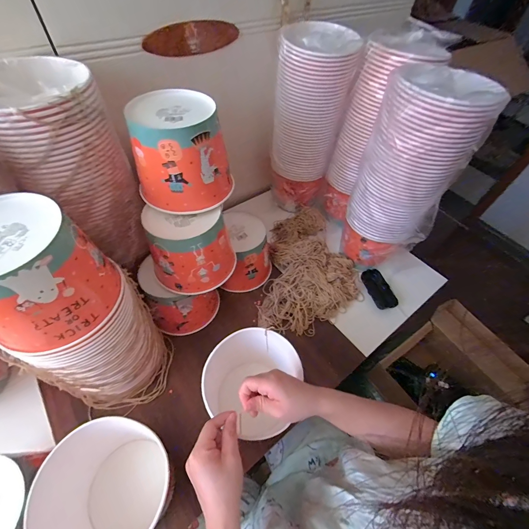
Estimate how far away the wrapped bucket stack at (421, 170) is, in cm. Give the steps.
Edge pixels: (471, 71), (356, 264)
Physical span ~ 46.6 cm
Span in the image = sqrt((471 - 356)**2 + (264 - 71)**2) = 225 px
Focal length ~ 280 px
Distance = focal length * physical span / span in the image = 280 * 46.6 / 225 = 58.0 cm
